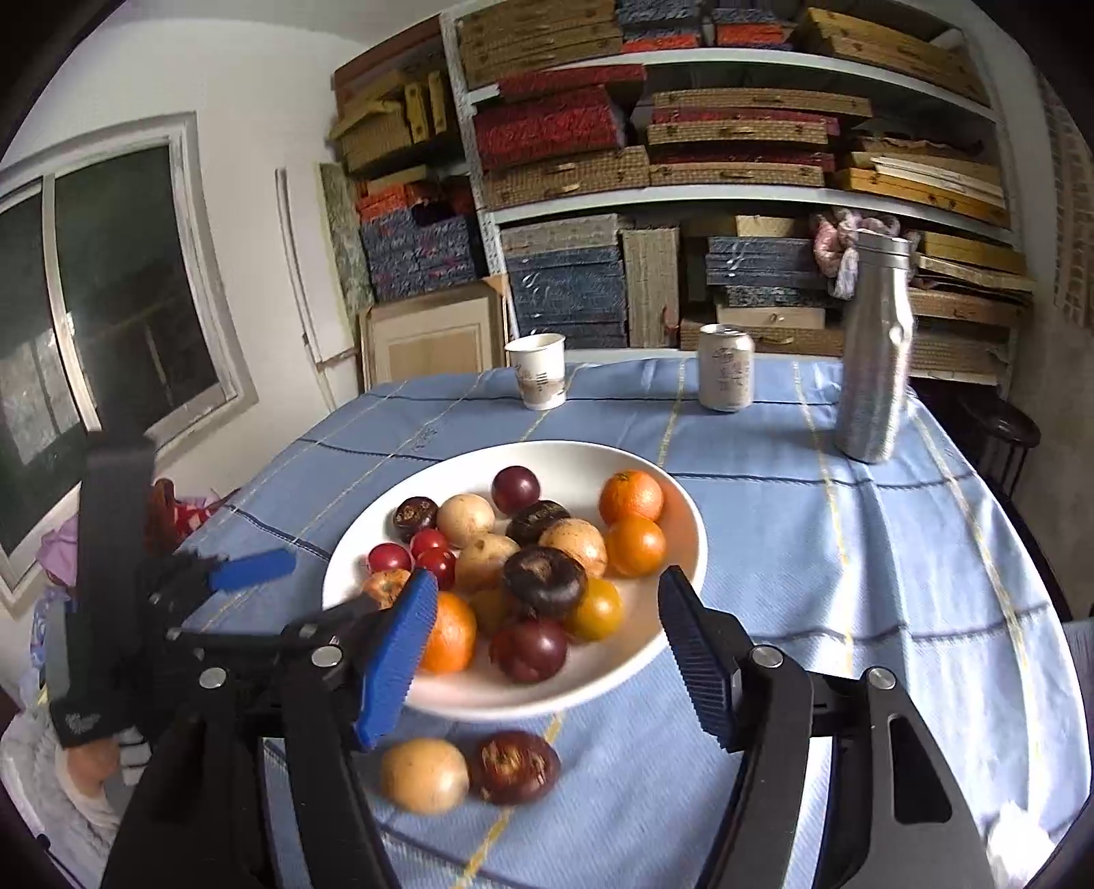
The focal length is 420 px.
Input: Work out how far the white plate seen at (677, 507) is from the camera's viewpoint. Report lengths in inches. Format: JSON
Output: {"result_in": 10.9}
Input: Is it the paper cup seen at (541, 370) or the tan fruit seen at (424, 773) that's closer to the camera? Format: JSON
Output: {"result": "tan fruit"}
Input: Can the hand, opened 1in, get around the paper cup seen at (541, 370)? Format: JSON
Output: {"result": false}
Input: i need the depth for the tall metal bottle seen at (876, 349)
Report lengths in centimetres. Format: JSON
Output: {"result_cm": 27.5}
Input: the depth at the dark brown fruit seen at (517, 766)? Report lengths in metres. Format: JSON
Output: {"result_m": 0.155}
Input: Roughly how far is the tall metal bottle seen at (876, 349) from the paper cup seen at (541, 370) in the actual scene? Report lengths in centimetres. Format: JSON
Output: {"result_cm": 37.1}
